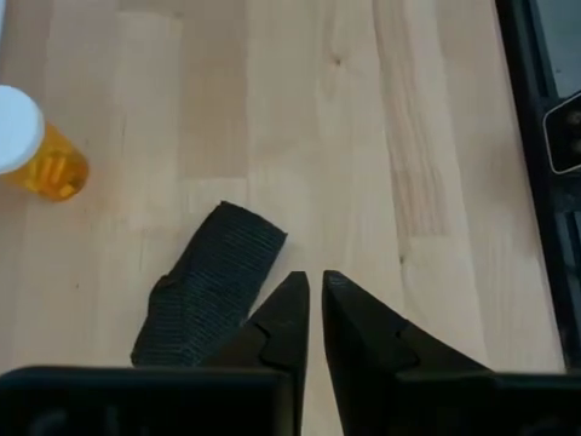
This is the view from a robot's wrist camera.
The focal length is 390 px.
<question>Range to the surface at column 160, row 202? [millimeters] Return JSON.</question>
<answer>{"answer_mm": 246}</answer>
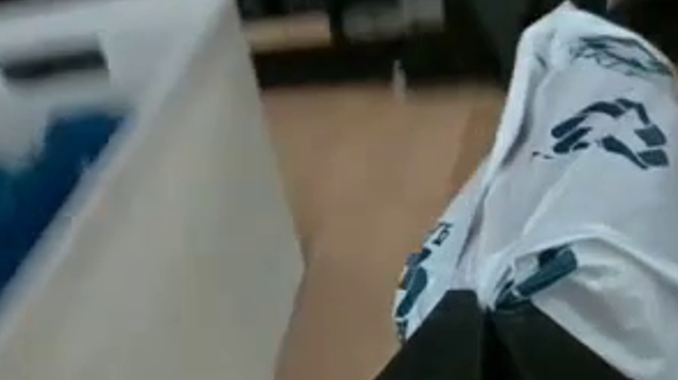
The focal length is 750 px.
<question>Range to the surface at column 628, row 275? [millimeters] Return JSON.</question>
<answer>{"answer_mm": 113}</answer>
